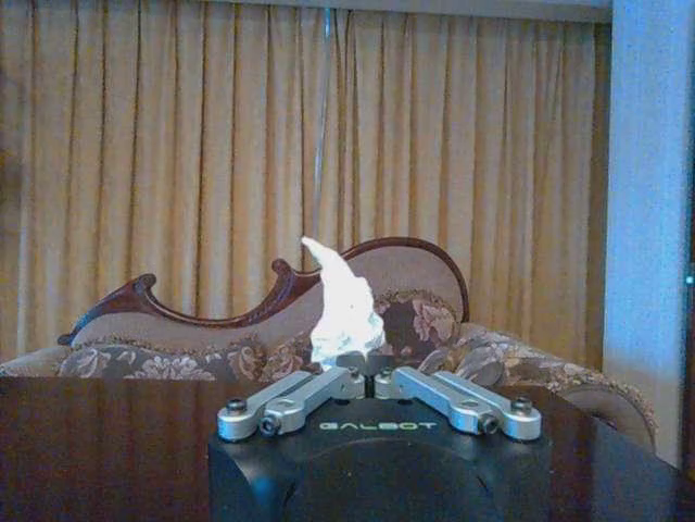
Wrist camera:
Give me the depth of pixel (73, 29). No need to be exact.
=> 2.3 m
Less than 6 m from the camera: is that where pixel (165, 199) is? Write 1 for yes and 0 for no.
=> 1
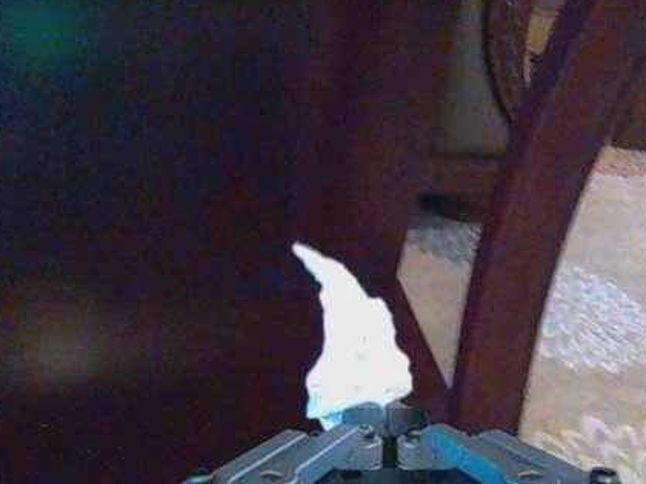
Give me the depth of pixel (139, 417). No need to be exact.
=> 0.7 m
Less than 0.8 m from the camera: is that where pixel (500, 96) is? Write 1 for yes and 0 for no.
=> 0
